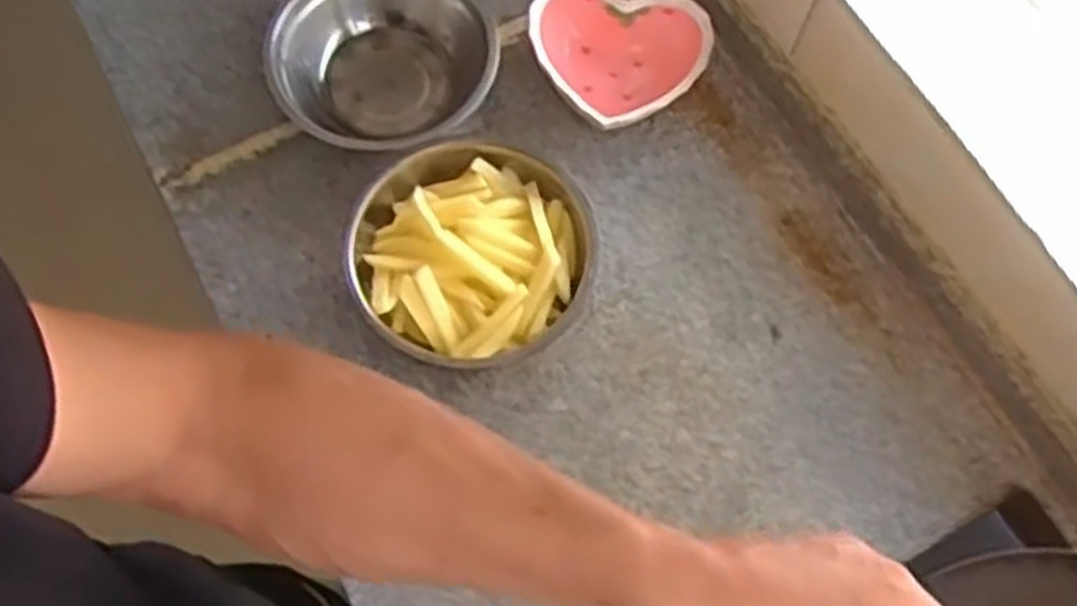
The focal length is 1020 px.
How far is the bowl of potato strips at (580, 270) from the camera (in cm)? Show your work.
Endpoints: (340, 257), (598, 257)
Actual size ≈ 19.5 cm
Apparent size = 598 - 340 = 258 px
Depth = focal length * actual size / apparent size = 1020 * 19.5 / 258 = 77.1 cm
